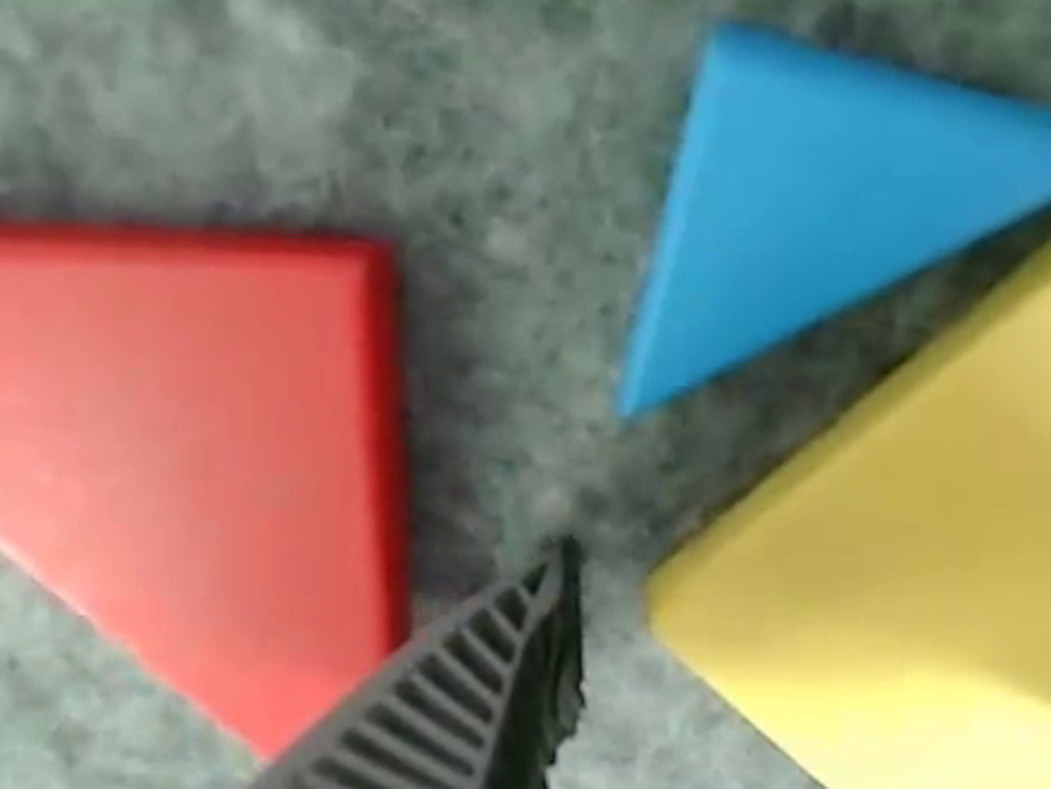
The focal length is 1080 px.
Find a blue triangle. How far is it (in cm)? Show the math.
Location: (842, 194)
Endpoints: (749, 28), (881, 288)
Apparent size = √((881 − 749)² + (288 − 28)²) = 292 px
Physical size ≈ 2.2 cm
Distance from the camera = focal length × physical size / apparent size = 1080 × 2.2 / 292 = 8.1 cm
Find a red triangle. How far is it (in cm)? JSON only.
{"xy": [189, 446], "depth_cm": 9.4}
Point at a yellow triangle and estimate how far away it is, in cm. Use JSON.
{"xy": [973, 563], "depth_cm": 9.8}
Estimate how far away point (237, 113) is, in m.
0.090
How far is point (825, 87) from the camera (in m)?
0.081
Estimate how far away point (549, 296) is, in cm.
9.7
